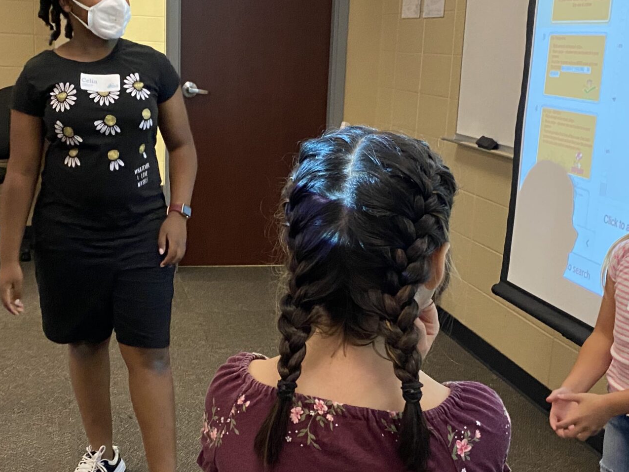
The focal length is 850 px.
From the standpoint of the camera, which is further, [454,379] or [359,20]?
[359,20]

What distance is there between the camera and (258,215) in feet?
16.3

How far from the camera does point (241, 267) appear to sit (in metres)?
5.00

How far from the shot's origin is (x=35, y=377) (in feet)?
10.6

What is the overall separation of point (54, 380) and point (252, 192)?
201cm

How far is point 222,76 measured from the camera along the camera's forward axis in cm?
474

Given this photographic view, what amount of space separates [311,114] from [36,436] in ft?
8.90

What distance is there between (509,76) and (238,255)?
2152 mm

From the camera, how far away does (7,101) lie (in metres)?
4.76

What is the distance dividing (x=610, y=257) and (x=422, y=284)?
99 cm

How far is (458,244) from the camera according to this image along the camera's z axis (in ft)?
12.8

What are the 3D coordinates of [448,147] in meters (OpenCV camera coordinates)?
(0.62, -0.41, 3.98)

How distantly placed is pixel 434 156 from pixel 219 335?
9.84 feet

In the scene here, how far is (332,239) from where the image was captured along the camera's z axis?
815 mm

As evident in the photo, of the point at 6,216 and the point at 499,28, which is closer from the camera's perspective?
the point at 6,216

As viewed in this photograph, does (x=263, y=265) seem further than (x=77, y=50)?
Yes

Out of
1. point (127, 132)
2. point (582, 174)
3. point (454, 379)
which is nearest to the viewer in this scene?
point (127, 132)

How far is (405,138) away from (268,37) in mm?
4019

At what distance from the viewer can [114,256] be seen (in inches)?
82.4

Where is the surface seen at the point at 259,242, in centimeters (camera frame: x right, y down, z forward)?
(-33, 4, 501)

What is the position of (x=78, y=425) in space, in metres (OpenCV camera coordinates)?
(-0.80, 0.64, 2.84)

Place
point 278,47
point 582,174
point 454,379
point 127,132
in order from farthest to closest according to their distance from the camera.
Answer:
point 278,47, point 454,379, point 582,174, point 127,132

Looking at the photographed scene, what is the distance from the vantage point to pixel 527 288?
293 centimetres
